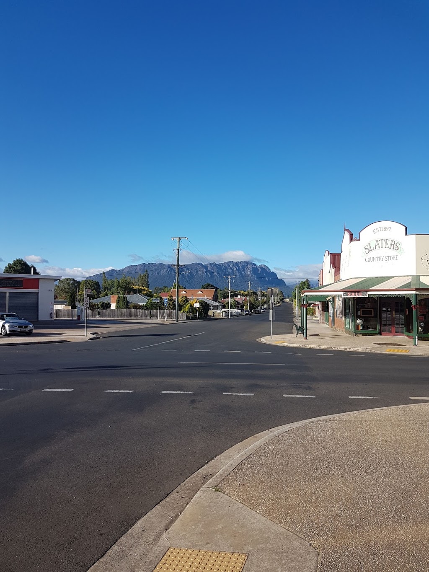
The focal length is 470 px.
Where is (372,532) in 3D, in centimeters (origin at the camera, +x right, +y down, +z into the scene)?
(138, 216, 410)

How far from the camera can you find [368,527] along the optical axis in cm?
419

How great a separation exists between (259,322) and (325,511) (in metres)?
52.5

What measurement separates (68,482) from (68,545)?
1.44 m

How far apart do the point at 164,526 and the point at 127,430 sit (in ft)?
11.3

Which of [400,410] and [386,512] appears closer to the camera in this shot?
[386,512]

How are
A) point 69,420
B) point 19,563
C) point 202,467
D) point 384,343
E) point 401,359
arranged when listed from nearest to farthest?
point 19,563 < point 202,467 < point 69,420 < point 401,359 < point 384,343

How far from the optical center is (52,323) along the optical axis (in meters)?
44.6

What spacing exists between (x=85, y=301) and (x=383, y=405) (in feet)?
76.6

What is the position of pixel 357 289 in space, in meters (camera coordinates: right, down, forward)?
(7.82, 0.18, 25.70)

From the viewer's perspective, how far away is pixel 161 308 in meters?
74.2

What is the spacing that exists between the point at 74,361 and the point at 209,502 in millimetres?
13504

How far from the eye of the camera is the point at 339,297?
3522 cm

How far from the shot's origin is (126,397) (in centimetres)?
1034

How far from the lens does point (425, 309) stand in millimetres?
26125

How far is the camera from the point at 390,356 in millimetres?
19703

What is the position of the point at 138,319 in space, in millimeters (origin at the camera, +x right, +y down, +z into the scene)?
(-10960, 4804, 67188)

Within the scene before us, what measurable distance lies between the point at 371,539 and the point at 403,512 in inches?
25.6

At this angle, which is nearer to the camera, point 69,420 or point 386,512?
point 386,512

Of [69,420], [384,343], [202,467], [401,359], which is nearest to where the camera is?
[202,467]

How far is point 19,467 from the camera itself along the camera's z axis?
5996 millimetres

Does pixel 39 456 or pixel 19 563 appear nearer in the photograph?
pixel 19 563

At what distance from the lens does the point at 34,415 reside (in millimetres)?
8766
